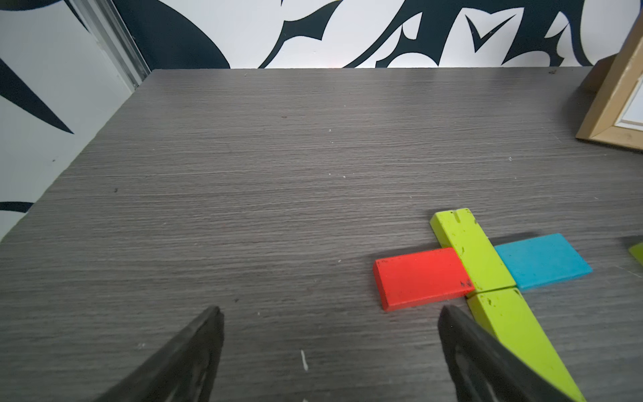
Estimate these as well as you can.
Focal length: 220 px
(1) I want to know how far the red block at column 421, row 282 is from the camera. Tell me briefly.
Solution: Depth: 15.3cm.
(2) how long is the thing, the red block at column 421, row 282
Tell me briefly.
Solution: 6.5cm, roughly.
